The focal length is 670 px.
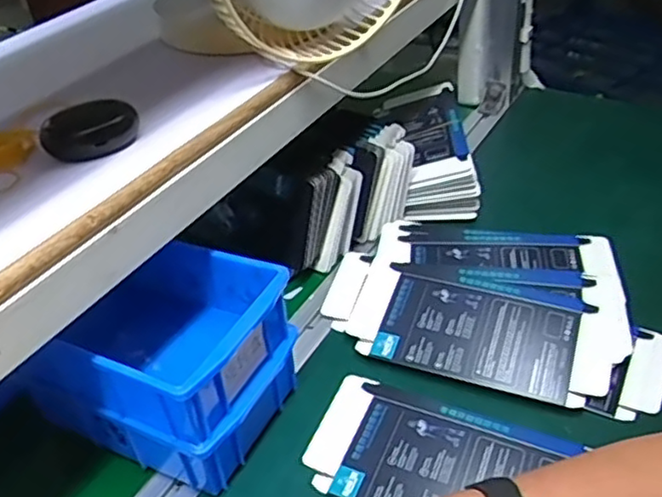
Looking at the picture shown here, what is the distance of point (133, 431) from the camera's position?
0.487 m

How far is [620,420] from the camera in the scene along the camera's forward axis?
52.6 cm

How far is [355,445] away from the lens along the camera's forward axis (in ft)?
1.711

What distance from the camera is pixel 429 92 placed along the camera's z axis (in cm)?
90.5

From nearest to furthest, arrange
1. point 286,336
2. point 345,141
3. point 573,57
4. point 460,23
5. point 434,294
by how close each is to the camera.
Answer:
point 286,336 < point 434,294 < point 345,141 < point 460,23 < point 573,57

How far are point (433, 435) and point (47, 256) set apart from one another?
31.4 cm

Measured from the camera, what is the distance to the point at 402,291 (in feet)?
2.050

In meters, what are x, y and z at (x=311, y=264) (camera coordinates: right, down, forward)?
(-0.021, 0.016, 0.690)

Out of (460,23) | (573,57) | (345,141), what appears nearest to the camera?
(345,141)

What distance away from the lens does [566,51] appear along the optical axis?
2320 mm

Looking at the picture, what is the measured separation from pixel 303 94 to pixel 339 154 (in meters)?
0.128

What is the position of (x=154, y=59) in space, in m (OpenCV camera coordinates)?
(-0.165, -0.177, 0.629)

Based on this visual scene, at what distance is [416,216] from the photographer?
0.744 m

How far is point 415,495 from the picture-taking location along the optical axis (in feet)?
1.601

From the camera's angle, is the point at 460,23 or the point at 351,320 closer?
the point at 351,320

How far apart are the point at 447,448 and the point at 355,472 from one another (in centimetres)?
7.4

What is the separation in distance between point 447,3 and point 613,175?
0.936 ft

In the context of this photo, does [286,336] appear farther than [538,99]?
No

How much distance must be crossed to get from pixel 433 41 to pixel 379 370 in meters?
0.570

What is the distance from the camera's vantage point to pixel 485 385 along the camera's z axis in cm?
55.5

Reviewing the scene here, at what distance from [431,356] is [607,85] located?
5.954 feet

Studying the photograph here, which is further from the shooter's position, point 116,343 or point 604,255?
point 604,255

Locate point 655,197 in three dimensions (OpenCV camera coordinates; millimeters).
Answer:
(370, -59, 765)
